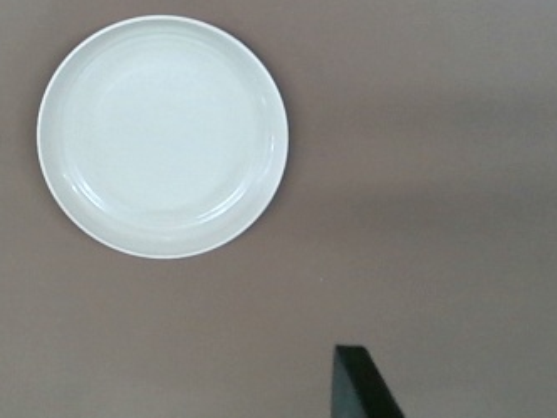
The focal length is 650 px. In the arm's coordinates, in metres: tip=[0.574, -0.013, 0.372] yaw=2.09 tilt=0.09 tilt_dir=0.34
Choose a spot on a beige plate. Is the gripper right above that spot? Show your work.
Beige plate: at (161, 136)
Where the gripper would land: (179, 106)
Error right in the image ≈ -0.014 m
Error up in the image ≈ -0.025 m
Image right, in the arm's axes = (cos(yaw), sin(yaw)) = (cos(2.09), sin(2.09)) = (-0.496, 0.868)
Image up, in the arm's axes = (-sin(yaw), cos(yaw)) = (-0.868, -0.496)
Move = error right × image right + error up × image up = -0.014 × (-0.496, 0.868) + (-0.025) × (-0.868, -0.496) = (0.029, 0.000) m
Goal = tip + move = (0.574, -0.013) + (0.029, 0.000) = (0.603, -0.013) m
Distance to move = √(0.029² + 0.000²) = 0.029 m
Lined up (within 0.02 m)? 0.029 ≥ 0.02, so no
